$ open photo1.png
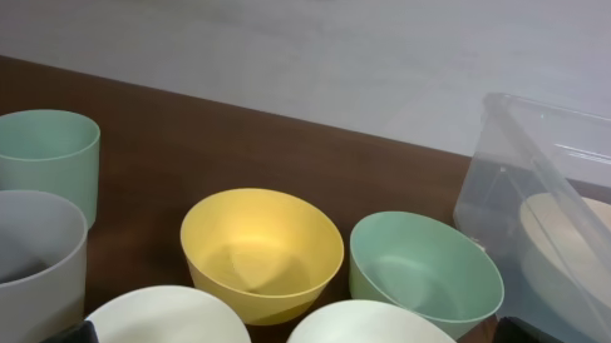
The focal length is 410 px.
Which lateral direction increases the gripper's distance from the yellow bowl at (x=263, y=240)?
Right.
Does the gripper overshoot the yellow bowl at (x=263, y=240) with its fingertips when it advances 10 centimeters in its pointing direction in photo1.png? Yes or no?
No.
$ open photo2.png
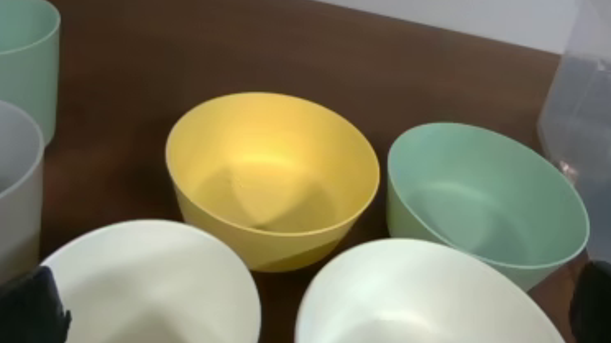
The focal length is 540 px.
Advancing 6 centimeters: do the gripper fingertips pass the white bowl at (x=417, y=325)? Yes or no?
No.
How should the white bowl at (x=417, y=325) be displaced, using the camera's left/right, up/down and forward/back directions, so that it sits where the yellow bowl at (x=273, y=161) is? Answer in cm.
Left by 8.2 centimeters / up by 7.4 centimeters / forward by 8.9 centimeters.
